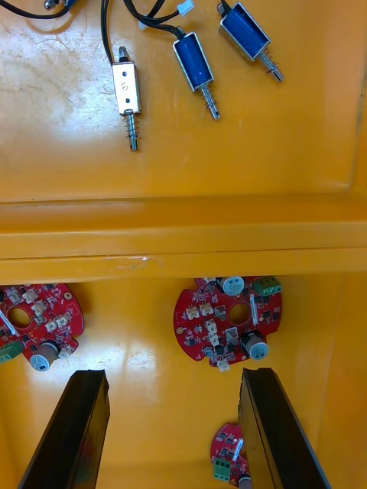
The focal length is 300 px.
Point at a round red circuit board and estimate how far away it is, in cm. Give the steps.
Pixel: (227, 321)
Edges: (173, 325), (280, 323)
Span in the image = √((280 − 173)² + (325 − 323)²) = 107 px
Real span ≈ 9.0 cm
Distance from the camera = focal length × real span ÷ span in the image = 300 × 9.0 ÷ 107 = 25.2 cm
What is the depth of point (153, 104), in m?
0.201
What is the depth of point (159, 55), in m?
0.192
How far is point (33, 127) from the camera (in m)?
0.202
